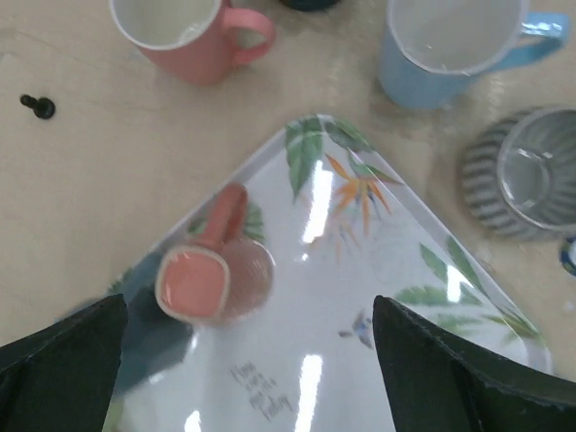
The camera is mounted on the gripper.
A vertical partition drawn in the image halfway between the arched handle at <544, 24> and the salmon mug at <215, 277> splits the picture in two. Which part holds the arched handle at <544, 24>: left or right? right
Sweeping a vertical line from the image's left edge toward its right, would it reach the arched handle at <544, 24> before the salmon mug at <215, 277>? no
